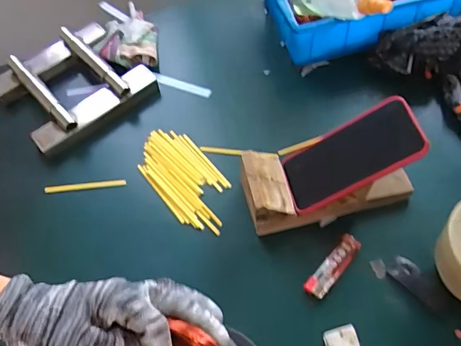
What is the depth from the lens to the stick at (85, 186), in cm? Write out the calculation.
Edges: (43, 190), (126, 182)
Real size across the view ≈ 11.3 cm
Size in pixels = √((126 - 43)² + (190 - 182)²) = 83 px
Focal length ≈ 440 px
Distance = focal length · real size / size in pixels = 440 · 11.3 / 83 = 59.9 cm
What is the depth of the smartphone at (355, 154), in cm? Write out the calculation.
Edges: (289, 186), (418, 122)
Real size across the view ≈ 17.0 cm
Size in pixels = √((418 - 289)² + (186 - 122)²) = 144 px
Distance = focal length · real size / size in pixels = 440 · 17.0 / 144 = 51.9 cm
